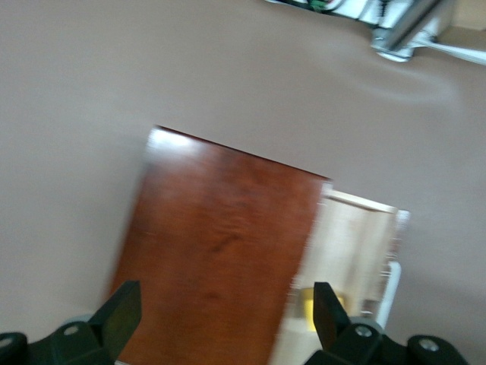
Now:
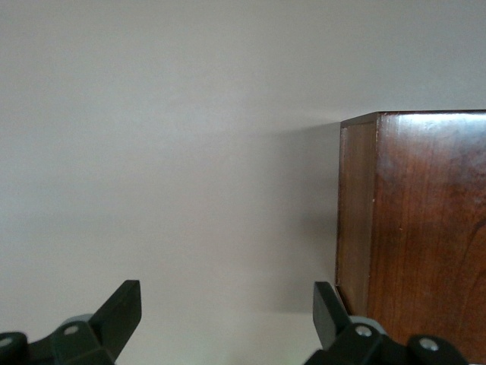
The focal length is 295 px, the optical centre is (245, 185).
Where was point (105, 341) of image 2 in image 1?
on the gripper
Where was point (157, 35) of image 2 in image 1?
[58, 23]
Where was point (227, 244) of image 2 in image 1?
[59, 227]
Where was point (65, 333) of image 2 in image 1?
on the gripper
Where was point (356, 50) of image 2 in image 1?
[219, 88]
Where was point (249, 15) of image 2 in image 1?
[140, 33]
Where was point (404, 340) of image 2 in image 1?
on the gripper
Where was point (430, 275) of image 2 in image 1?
[166, 285]
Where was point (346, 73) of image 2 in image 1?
[206, 105]
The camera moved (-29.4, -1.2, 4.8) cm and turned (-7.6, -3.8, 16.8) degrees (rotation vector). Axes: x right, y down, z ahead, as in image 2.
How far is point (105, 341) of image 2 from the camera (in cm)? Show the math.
In image 1: it moves with the camera, so can't triangulate
Depth by eye ≈ 12.1 cm
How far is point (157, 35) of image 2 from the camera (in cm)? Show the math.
In image 1: (58, 23)
Lens distortion: small
Without the rotation = (58, 23) rotated by (7.6, 3.8, -16.8) degrees = (27, 40)
Disparity in x = 27 - 157 = -130 px
Pixels from centre = 27 - 245 = -218 px
Depth = (focal length × move right - pixels from centre × move ahead) / disparity = (295 × (-29.4) - (-218) × 4.8) / (-130) = (-8673 - (-1046.4)) / (-130) = -7626.6 / (-130) = 58.7 cm
